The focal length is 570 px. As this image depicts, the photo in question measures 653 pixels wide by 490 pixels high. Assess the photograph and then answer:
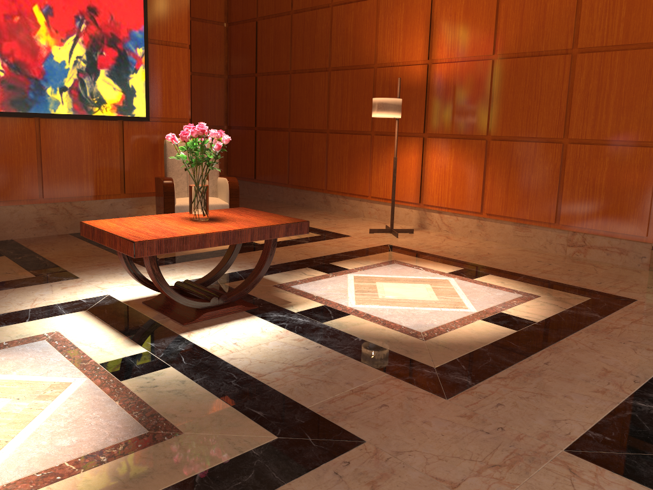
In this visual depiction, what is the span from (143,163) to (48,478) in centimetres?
458

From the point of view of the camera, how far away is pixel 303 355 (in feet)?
9.24

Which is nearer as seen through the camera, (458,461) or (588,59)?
(458,461)

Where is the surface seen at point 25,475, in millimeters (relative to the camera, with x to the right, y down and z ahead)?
(-963, 807, 1807)

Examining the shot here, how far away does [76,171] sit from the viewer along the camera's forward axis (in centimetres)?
555

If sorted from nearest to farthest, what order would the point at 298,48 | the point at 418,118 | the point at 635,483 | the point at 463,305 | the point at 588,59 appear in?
1. the point at 635,483
2. the point at 463,305
3. the point at 588,59
4. the point at 418,118
5. the point at 298,48

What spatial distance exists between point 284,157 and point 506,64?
11.9ft

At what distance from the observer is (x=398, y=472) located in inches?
74.1

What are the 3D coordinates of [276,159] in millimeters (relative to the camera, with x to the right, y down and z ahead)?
(-740, -934, 8353)

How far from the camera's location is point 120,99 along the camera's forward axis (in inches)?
224

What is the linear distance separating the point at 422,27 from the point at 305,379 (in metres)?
4.83

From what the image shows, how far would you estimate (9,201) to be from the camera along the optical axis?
5201 millimetres

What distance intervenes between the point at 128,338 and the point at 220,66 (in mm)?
6771

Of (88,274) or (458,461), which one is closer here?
(458,461)

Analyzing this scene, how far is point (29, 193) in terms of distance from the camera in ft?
17.3

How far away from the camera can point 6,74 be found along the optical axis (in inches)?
195

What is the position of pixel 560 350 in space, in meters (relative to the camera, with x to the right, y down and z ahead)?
(1.24, 0.68, 2.99)

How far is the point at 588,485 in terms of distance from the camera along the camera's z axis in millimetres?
1846

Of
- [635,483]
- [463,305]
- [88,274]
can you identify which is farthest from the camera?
[88,274]

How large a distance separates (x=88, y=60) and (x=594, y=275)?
16.3ft

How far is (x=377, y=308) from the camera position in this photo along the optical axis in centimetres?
359

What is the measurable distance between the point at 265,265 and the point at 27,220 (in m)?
3.02

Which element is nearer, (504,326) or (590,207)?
(504,326)
